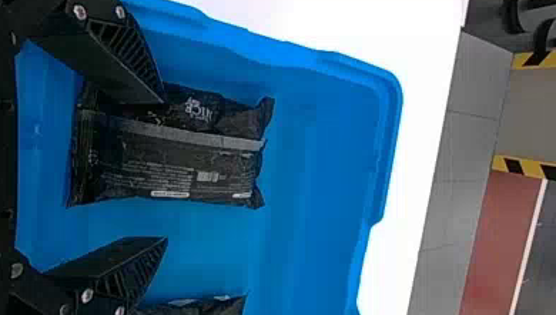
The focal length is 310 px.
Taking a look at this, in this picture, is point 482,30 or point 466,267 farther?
point 466,267

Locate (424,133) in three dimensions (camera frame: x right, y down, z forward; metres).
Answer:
(0.180, -0.030, 0.379)

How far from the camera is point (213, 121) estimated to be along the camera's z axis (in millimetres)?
211

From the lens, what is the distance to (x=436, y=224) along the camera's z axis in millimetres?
1791

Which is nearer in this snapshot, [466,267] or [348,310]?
[348,310]

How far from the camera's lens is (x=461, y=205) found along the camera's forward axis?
188.0 cm

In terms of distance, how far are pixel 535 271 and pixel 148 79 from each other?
362.2 cm

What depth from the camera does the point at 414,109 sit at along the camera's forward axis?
36.1 centimetres

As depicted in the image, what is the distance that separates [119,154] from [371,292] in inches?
13.31

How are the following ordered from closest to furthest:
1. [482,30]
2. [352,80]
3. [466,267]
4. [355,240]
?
[352,80], [355,240], [482,30], [466,267]

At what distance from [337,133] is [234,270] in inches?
6.07

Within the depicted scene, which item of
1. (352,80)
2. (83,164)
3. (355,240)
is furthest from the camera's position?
(355,240)

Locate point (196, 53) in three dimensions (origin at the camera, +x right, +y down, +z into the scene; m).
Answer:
(-0.049, -0.063, 0.185)

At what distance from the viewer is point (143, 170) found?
0.193 m

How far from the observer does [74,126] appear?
0.184 metres

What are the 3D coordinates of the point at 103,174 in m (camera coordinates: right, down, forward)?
(-0.108, 0.011, 0.189)

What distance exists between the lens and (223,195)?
0.224 meters

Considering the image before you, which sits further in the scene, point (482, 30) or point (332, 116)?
point (482, 30)

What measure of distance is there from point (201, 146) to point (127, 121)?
0.153 feet

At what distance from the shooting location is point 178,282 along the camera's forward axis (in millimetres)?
254

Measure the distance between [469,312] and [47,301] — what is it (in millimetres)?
2809

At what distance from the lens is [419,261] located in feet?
5.832

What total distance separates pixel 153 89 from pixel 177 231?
130mm
